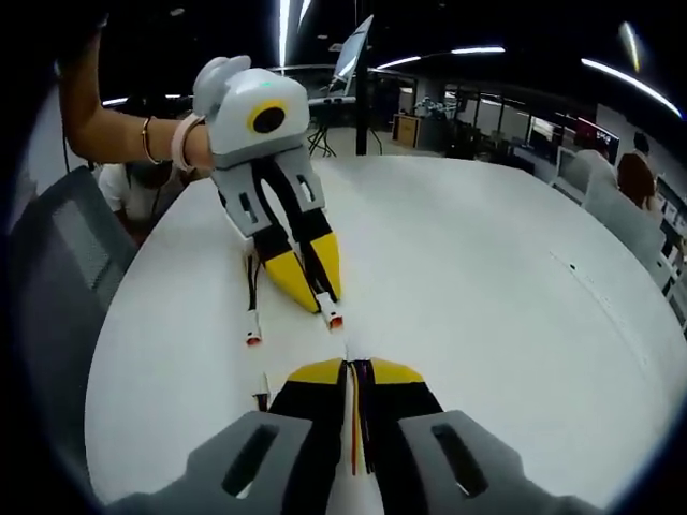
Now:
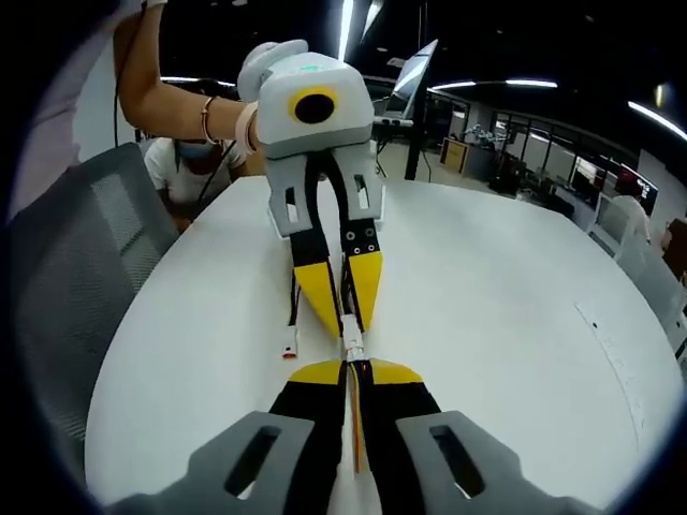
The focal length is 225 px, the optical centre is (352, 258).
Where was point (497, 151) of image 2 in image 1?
[449, 120]
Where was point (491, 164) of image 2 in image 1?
[444, 134]
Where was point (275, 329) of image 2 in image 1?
[241, 318]
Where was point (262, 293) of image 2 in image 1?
[226, 285]
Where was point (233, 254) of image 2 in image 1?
[194, 255]
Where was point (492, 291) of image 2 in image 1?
[458, 245]
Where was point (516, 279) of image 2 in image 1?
[483, 231]
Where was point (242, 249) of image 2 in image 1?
[201, 248]
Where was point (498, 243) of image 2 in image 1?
[458, 200]
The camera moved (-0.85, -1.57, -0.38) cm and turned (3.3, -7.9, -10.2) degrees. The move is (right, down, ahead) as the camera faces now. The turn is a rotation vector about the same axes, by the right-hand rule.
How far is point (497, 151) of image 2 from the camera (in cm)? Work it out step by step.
Same point in image 1: (449, 120)
Lens distortion: too large to triangulate
Depth by eye ≈ 377.0 cm
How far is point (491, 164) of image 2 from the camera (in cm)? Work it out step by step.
Same point in image 1: (444, 134)
Lens distortion: too large to triangulate
Depth by eye ≈ 394.8 cm
